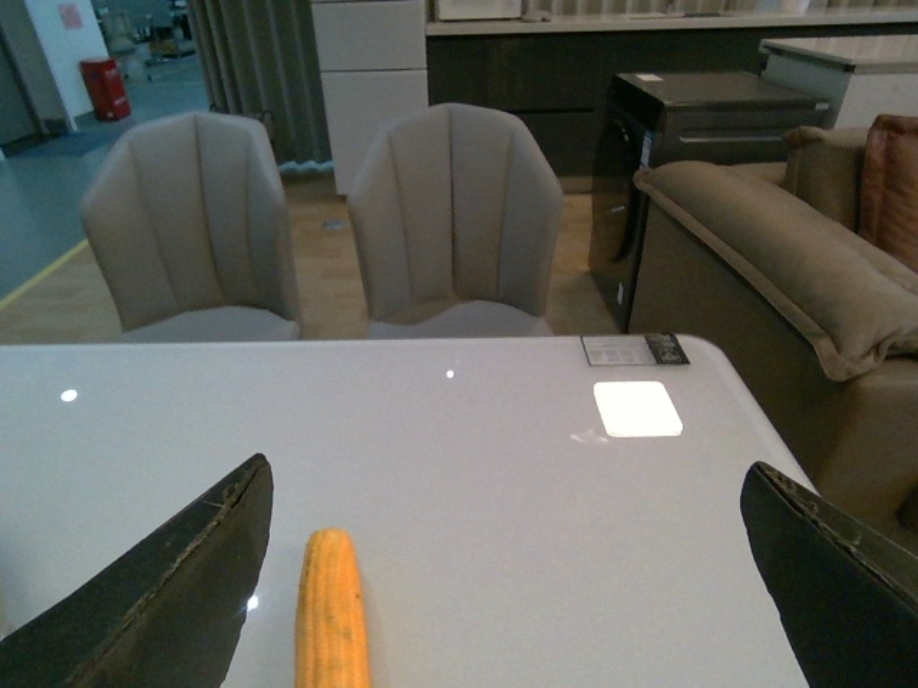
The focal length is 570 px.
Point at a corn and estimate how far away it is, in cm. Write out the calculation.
Pixel: (333, 658)
Edges: (297, 608), (362, 608)
Apparent size = 362 - 297 = 65 px
Physical size ≈ 4.5 cm
Depth = focal length * physical size / apparent size = 570 * 4.5 / 65 = 39.5 cm
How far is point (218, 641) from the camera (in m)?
0.082
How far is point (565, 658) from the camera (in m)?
0.429
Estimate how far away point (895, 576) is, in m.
0.071
